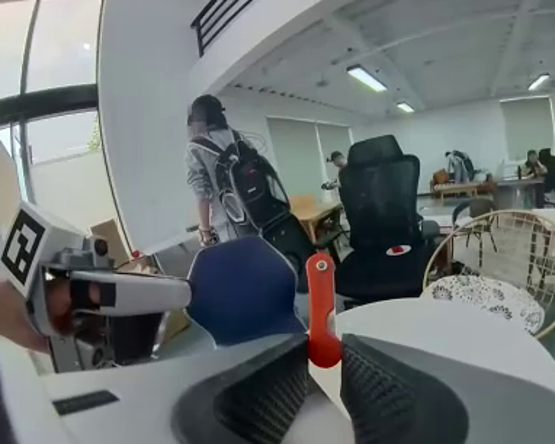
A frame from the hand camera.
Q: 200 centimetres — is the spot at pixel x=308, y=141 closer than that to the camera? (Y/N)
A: N.
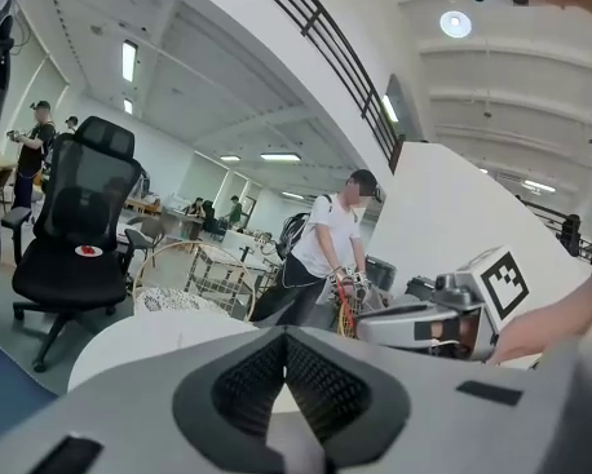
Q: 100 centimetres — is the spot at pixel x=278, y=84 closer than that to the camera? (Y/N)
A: N.
